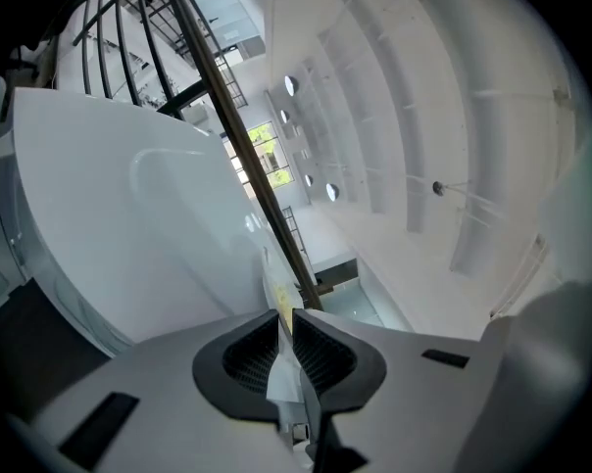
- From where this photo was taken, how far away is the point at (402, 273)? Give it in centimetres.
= 270.2
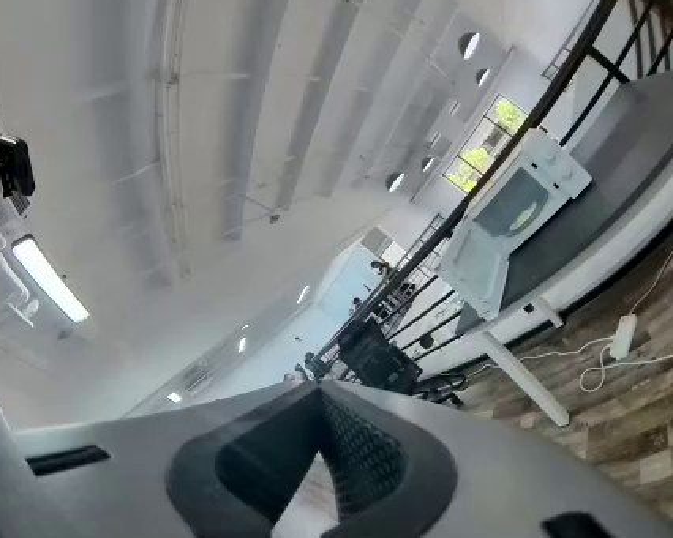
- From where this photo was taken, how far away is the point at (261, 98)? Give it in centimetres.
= 251.9
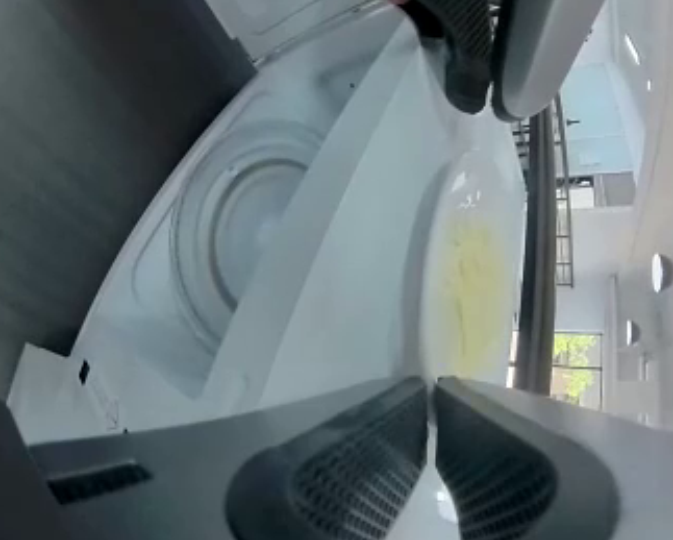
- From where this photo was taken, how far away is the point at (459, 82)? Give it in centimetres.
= 10.4
